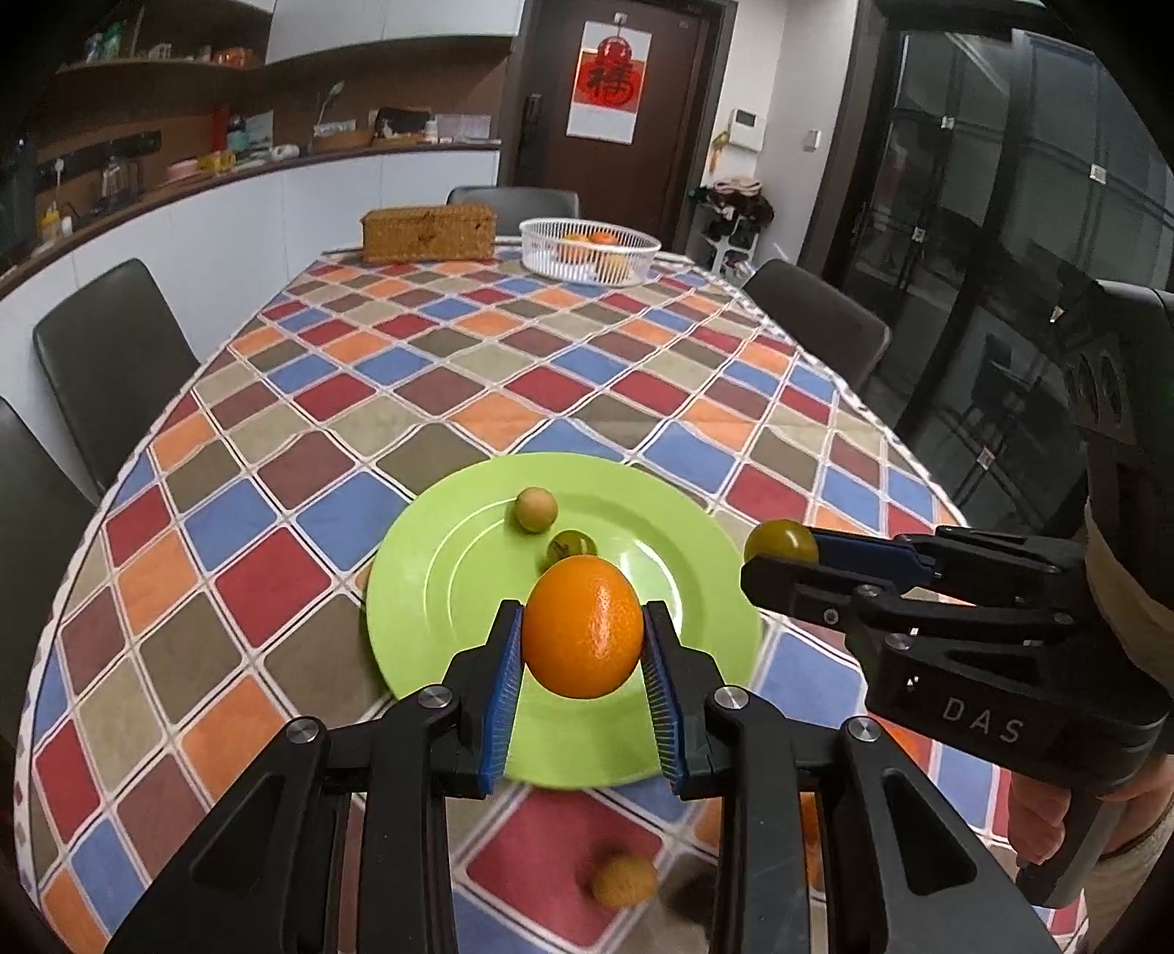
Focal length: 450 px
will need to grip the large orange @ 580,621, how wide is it 3.1 centimeters
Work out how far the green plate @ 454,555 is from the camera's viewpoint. 25.7 centimeters
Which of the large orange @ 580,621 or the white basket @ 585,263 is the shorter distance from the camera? the large orange
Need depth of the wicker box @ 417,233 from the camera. 67.9 centimeters
